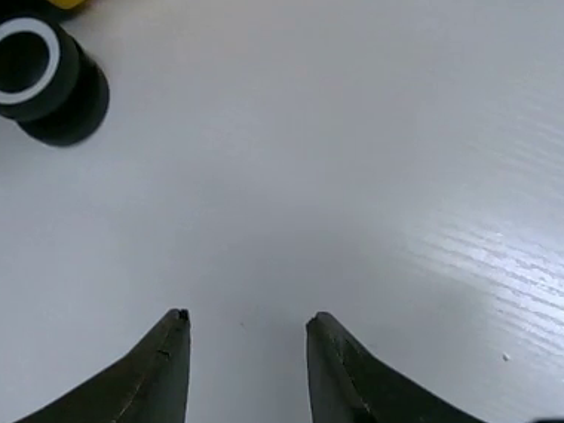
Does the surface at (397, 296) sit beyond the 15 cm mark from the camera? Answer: yes
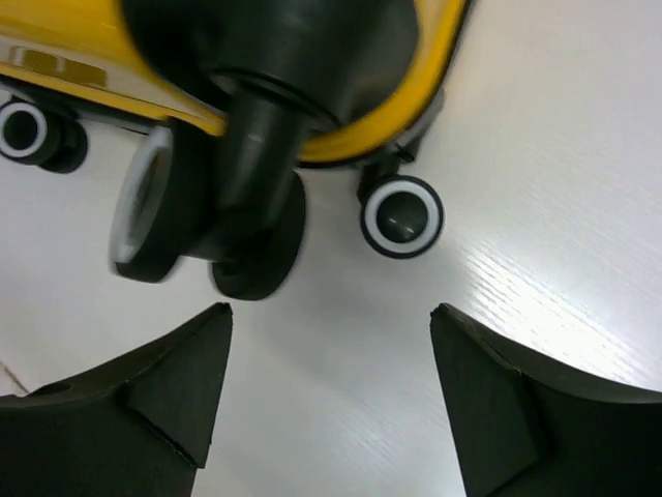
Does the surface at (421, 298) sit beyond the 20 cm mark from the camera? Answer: yes
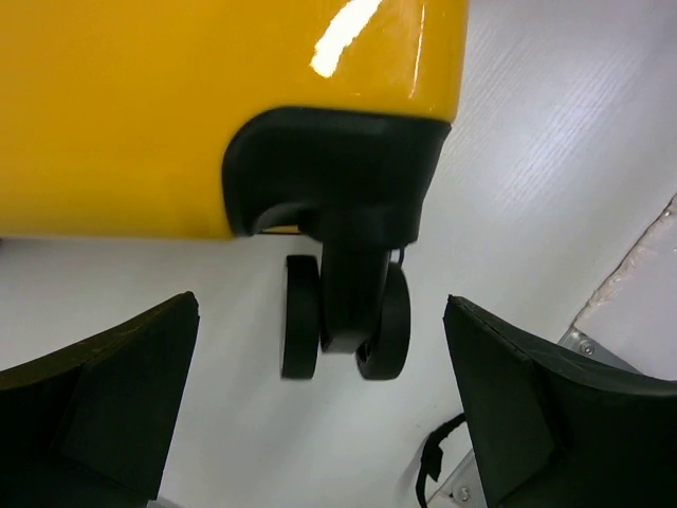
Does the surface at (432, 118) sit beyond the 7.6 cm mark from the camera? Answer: yes
